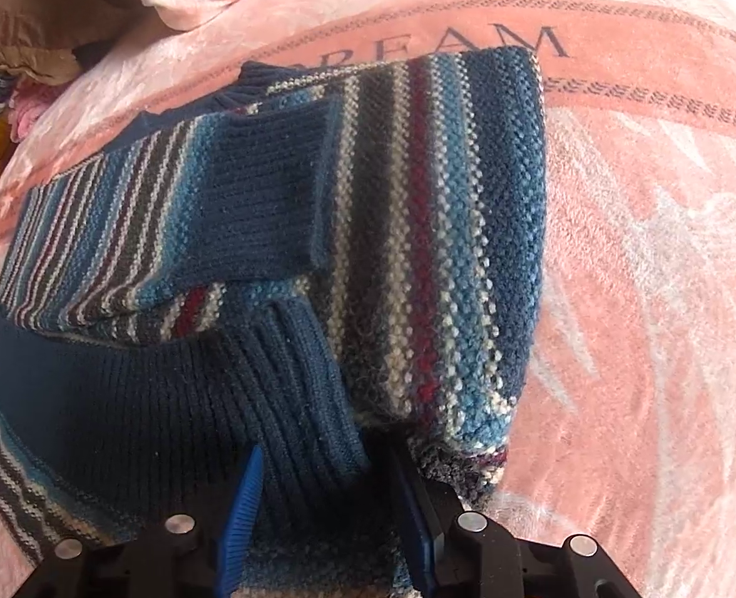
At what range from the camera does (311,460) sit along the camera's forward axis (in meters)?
0.117

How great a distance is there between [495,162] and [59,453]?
27.2 centimetres

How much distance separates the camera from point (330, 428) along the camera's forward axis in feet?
0.385

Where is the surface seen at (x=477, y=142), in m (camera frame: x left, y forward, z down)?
(-0.041, 0.128, -0.057)

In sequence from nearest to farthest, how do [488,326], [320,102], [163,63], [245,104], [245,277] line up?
[488,326] < [245,277] < [320,102] < [245,104] < [163,63]

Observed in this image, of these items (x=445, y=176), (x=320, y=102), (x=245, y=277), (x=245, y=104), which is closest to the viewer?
(x=445, y=176)

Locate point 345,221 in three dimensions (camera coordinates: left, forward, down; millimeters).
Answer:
(8, 140, -29)

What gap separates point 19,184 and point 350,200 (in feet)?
2.234

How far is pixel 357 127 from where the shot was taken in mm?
158

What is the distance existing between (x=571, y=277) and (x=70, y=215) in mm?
331

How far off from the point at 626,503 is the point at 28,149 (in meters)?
0.957

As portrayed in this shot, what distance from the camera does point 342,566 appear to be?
10.9 centimetres

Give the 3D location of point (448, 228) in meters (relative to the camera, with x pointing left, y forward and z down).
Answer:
(-0.025, 0.117, -0.022)

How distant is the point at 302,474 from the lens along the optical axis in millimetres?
117

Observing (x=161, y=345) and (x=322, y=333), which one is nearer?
(x=322, y=333)

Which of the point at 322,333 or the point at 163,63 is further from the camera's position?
the point at 163,63

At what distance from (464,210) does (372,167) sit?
1.75 inches

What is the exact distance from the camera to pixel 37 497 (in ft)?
0.522

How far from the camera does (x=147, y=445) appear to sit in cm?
14.2

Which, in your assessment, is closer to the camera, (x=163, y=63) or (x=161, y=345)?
(x=161, y=345)

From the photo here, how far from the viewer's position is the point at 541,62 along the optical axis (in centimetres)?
17.1

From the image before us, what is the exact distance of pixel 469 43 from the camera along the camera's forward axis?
0.628 feet

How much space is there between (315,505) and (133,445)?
3.77 inches
